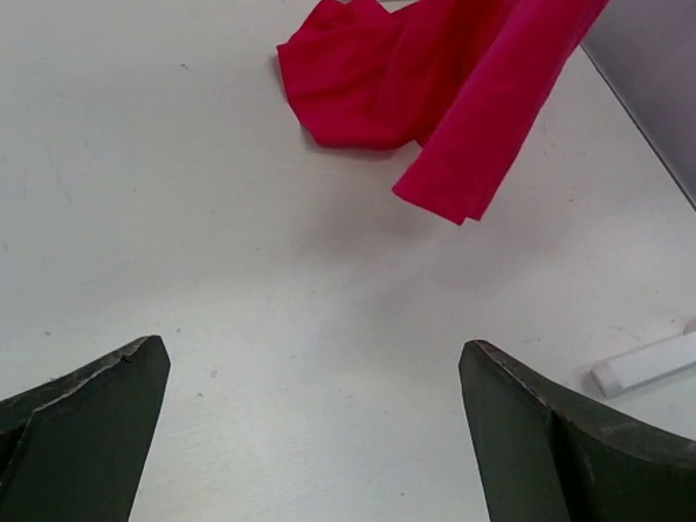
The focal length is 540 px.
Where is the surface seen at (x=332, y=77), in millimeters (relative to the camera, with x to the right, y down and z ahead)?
(-18, -201, 600)

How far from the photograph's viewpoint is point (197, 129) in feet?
1.74

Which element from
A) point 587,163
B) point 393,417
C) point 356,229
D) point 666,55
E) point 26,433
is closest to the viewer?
point 26,433

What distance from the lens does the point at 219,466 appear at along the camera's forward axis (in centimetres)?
38.5

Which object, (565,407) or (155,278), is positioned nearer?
(565,407)

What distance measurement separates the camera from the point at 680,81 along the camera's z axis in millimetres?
775

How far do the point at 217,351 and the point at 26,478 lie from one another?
13.87 inches

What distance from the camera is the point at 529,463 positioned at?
3.81 inches

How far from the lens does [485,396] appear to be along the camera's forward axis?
0.13 m

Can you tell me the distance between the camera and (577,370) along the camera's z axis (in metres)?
0.53

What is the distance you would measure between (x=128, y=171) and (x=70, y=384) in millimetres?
419

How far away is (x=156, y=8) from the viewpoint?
592mm

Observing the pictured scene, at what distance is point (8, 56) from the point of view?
1.647ft

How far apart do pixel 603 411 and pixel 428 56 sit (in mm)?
460

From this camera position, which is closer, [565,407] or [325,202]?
[565,407]

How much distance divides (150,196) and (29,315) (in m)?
0.14

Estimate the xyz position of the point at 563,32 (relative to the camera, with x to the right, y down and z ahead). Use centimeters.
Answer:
(12.6, -13.3, 32.3)

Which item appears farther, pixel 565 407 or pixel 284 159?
pixel 284 159

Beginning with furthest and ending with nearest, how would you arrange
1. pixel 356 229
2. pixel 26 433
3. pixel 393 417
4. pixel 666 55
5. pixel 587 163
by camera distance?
1. pixel 666 55
2. pixel 587 163
3. pixel 356 229
4. pixel 393 417
5. pixel 26 433

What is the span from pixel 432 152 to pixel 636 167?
47.5 cm

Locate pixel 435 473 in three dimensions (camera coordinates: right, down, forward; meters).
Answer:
(0.071, 0.174, 0.433)

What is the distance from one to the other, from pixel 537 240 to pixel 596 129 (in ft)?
0.79

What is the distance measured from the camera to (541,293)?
0.56 meters
